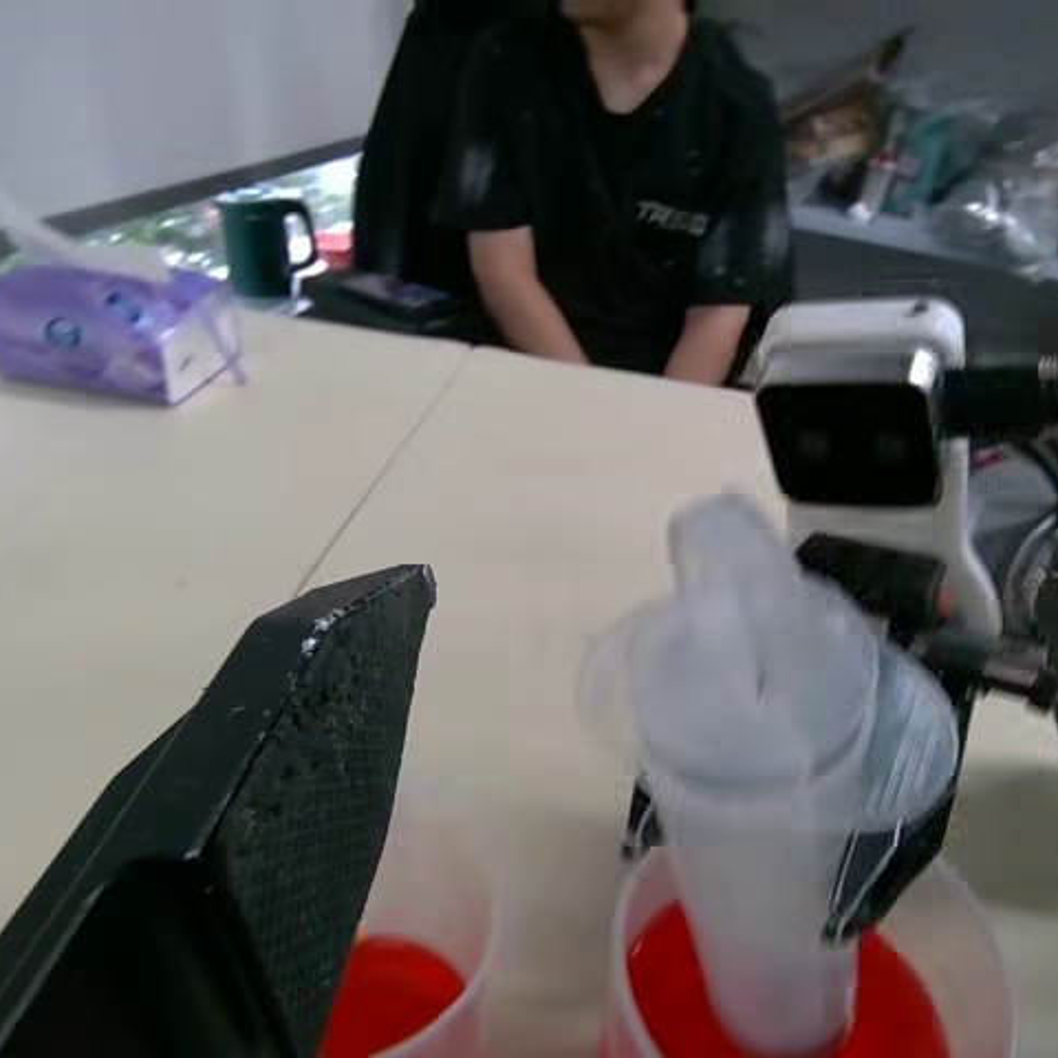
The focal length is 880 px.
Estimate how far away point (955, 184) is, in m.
1.46
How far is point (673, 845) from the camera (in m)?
0.18
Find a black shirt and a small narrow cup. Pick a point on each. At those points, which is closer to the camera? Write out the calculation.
Black shirt: at (607, 179), depth ≈ 104.5 cm
Small narrow cup: at (400, 970), depth ≈ 25.2 cm
Compare the depths: 25.2 < 104.5
Closer: small narrow cup
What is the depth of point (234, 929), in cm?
6.0
